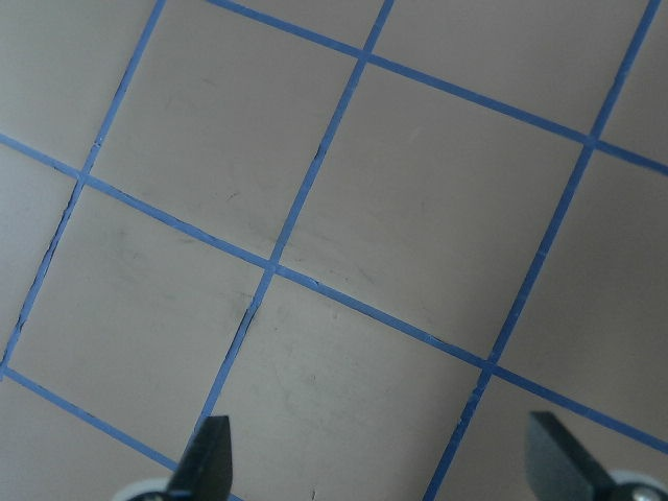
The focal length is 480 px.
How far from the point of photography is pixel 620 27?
18.25 inches

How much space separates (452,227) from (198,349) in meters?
0.294

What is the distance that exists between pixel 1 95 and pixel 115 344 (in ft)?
1.064

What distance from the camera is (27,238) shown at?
55.0 centimetres

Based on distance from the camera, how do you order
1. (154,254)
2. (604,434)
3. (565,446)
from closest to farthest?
(565,446) < (604,434) < (154,254)

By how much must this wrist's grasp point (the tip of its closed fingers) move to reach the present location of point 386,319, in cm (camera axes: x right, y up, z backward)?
(3.7, -1.2, -32.6)

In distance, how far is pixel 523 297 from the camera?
46.8 centimetres

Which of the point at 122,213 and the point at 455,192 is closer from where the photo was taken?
the point at 455,192

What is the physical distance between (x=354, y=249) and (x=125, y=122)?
0.963ft

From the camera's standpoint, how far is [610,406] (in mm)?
453

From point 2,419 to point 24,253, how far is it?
0.191m

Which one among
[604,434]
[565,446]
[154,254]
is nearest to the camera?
[565,446]

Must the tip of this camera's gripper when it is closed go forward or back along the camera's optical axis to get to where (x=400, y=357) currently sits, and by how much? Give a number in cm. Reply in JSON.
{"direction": "forward", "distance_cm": 32.2}

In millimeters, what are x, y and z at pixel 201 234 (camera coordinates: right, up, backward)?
(-147, 16, -519)

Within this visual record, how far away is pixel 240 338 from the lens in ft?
1.667

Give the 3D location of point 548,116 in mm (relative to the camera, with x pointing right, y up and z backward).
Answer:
(205, 130, -470)

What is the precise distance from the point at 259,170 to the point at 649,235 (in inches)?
15.26

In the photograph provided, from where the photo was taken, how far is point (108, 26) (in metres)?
0.545

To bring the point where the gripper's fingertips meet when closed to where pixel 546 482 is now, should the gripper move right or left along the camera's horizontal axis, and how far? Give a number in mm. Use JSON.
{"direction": "right", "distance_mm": 45}

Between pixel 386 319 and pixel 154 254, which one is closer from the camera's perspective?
pixel 386 319

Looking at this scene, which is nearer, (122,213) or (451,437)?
(451,437)

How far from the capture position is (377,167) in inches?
19.41

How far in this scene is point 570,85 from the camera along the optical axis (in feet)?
1.537

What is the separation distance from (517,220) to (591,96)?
13.9cm

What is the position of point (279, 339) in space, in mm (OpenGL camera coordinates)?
(-62, -94, -502)

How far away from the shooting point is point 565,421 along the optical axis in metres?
0.458

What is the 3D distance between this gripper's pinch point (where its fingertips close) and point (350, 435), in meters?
0.352
